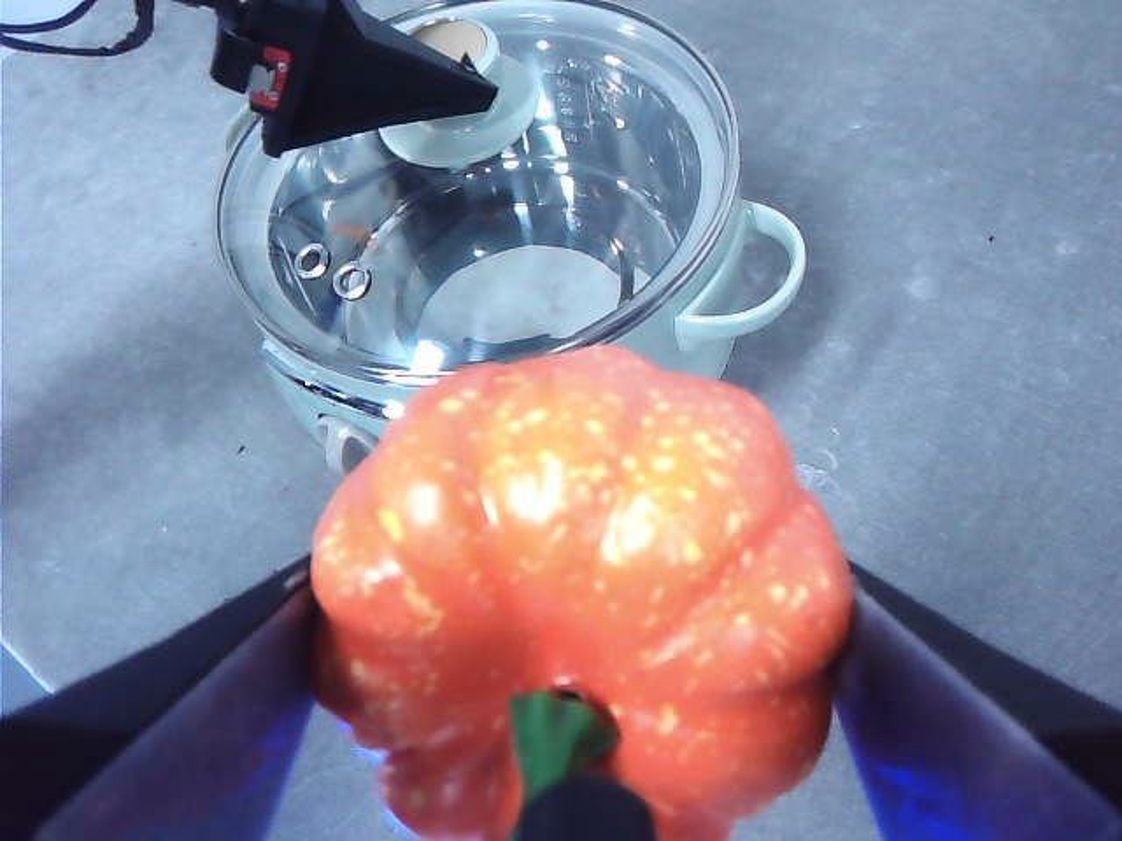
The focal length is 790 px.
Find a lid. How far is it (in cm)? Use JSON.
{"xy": [379, 263], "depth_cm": 47.1}
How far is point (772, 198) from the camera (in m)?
0.519
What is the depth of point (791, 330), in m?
0.465
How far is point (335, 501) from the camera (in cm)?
11.2
